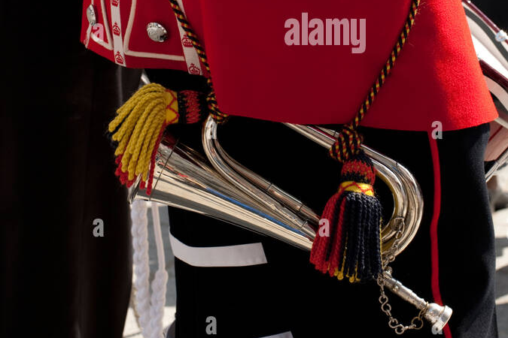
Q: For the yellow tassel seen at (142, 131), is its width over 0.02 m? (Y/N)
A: Y
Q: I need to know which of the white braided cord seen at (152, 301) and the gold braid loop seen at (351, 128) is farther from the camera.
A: the white braided cord
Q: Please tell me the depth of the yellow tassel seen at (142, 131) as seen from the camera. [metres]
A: 1.86 m
